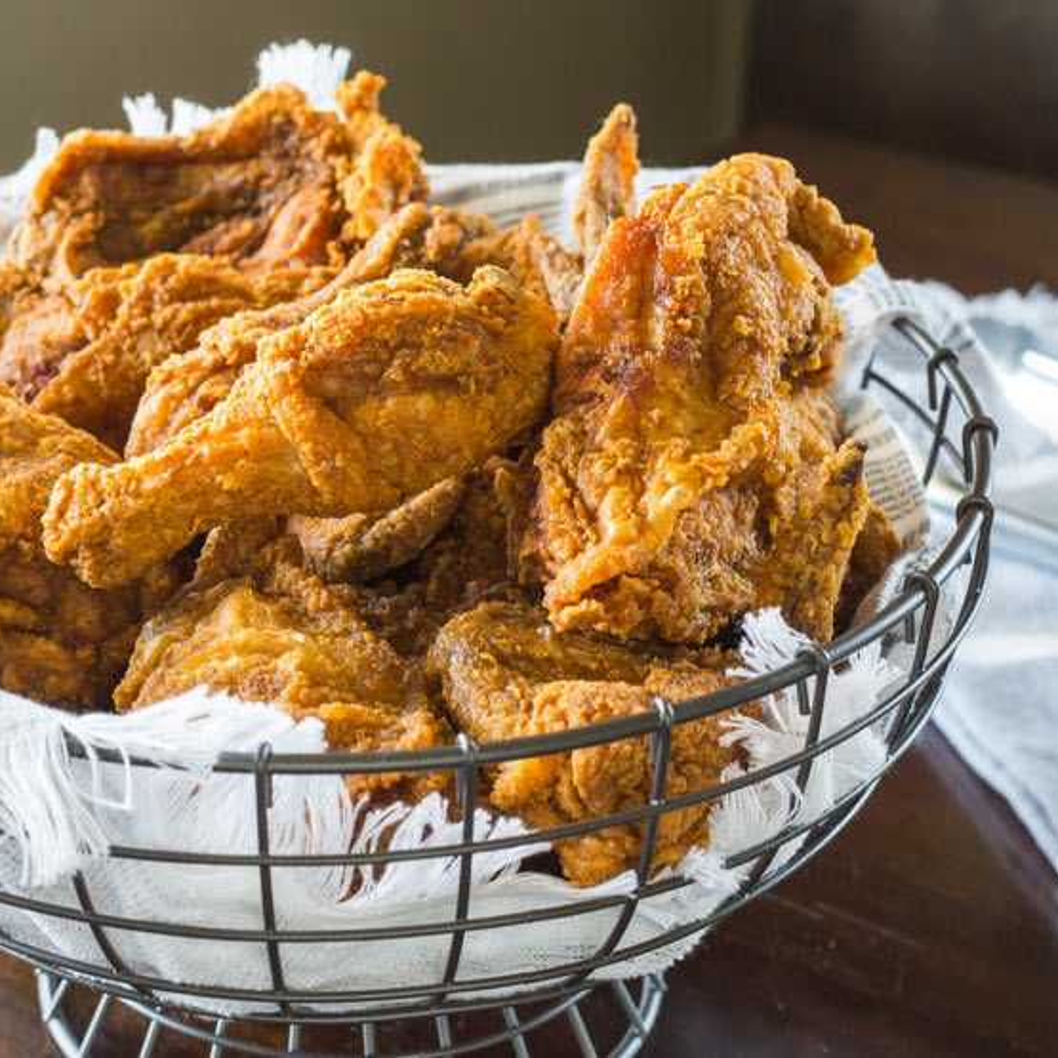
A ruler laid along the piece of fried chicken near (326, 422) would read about 12.4 cm.
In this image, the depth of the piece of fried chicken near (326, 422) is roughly 53.9 cm.
